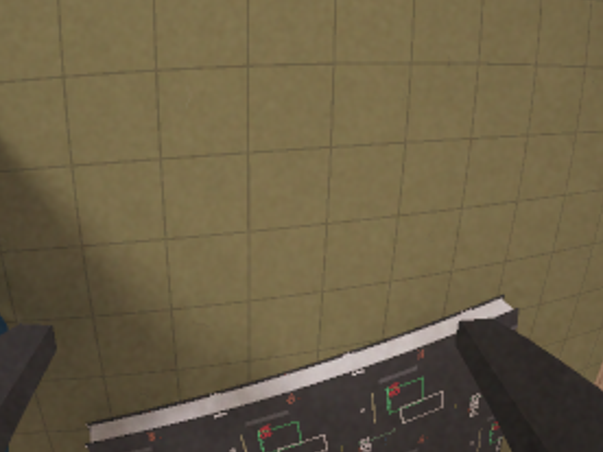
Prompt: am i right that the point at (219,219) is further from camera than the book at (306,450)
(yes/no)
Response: No

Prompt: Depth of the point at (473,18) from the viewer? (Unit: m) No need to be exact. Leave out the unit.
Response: 0.22

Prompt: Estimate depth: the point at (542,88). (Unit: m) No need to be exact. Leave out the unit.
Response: 0.24

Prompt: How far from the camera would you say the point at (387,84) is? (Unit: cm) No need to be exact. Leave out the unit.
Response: 22

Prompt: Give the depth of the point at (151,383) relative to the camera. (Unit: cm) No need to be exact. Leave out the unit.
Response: 25

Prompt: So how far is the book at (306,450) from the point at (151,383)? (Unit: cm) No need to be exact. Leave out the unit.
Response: 9

